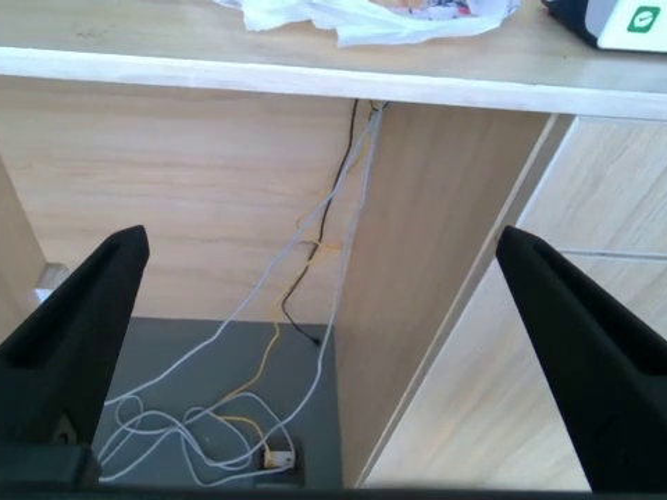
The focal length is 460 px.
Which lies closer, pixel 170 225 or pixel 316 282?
pixel 170 225

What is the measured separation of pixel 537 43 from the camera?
351 millimetres

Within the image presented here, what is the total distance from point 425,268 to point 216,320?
33.06 inches

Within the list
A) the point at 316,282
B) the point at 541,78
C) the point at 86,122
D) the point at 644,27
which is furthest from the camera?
the point at 316,282

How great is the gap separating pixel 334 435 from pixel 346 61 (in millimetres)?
1032

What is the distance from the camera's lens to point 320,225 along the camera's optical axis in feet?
3.527

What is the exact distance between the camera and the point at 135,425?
1095 millimetres

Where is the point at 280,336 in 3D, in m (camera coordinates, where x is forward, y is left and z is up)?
(1.294, 0.148, -0.248)

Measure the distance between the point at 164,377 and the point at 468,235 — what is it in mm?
957

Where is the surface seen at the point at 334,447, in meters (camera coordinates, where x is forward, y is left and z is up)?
(1.126, -0.001, -0.482)

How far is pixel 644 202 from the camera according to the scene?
1.195 ft

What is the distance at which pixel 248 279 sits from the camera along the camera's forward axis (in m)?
1.201

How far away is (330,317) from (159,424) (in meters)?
0.519

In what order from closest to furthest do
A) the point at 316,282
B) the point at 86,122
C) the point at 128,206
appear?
the point at 86,122
the point at 128,206
the point at 316,282

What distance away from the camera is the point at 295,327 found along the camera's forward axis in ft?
4.318

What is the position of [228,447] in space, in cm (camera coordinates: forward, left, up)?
(109.0, 24.9, -47.5)

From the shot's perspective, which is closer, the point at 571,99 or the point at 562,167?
the point at 571,99

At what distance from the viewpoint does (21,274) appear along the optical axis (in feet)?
3.275

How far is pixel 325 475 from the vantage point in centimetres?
108.4

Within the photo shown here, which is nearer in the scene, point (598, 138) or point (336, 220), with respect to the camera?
point (598, 138)

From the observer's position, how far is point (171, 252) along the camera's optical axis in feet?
3.679

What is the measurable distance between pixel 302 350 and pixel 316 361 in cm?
4.9

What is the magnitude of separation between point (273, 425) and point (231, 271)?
393mm
